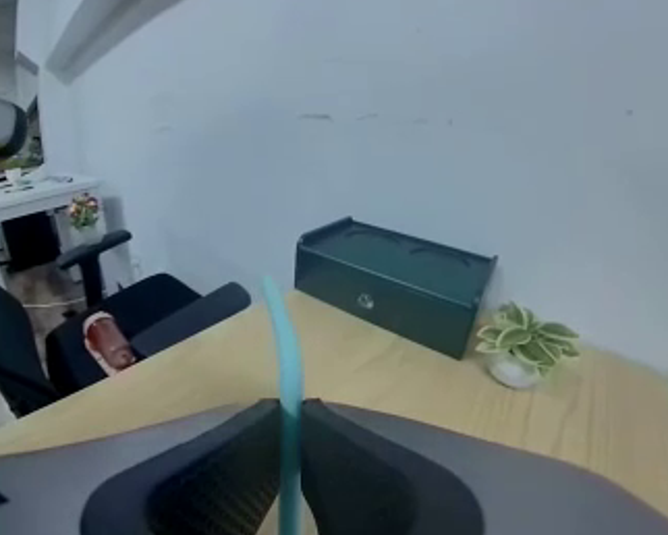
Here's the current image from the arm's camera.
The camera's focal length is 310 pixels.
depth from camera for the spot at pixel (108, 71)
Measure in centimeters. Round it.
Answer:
97 centimeters
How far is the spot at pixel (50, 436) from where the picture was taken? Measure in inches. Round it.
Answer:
8 inches
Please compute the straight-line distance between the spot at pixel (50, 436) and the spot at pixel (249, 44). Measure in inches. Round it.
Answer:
28 inches
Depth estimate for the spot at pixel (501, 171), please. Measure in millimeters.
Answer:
381 millimeters
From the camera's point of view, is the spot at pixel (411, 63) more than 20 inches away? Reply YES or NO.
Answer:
NO
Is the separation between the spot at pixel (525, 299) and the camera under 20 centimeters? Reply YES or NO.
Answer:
NO
